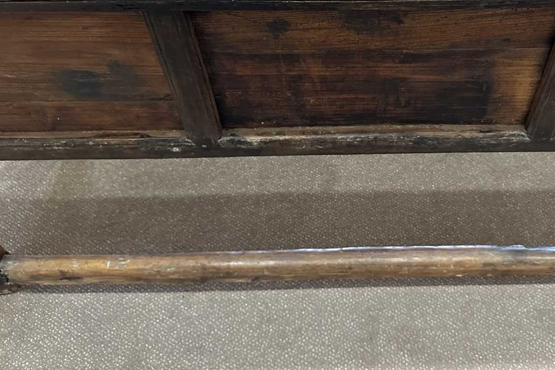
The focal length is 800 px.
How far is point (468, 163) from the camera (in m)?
2.198
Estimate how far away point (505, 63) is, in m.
1.488
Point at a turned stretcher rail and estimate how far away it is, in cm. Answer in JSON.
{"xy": [362, 262], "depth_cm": 171.8}
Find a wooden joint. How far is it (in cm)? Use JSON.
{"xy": [185, 74], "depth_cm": 144.2}
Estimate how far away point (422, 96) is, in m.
1.545
